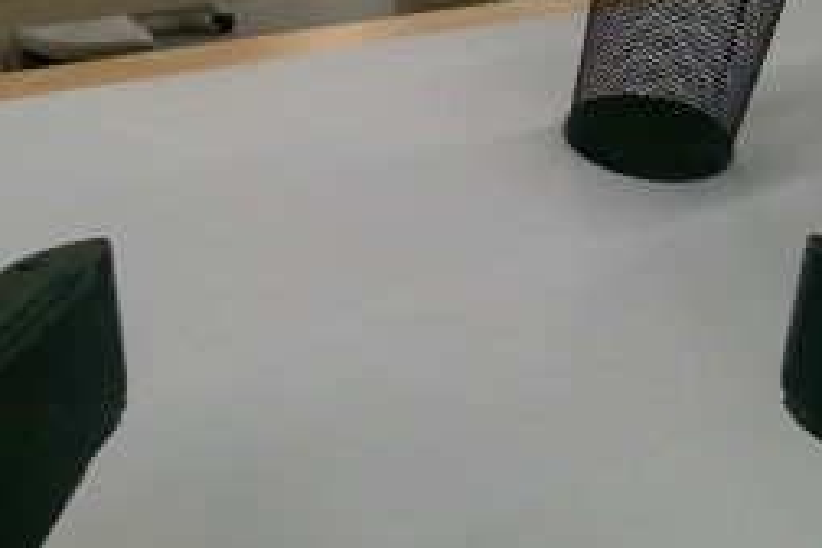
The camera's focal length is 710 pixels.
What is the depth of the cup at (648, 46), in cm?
30.3
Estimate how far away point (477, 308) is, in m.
0.26
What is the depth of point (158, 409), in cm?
21.5
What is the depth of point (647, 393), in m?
0.22
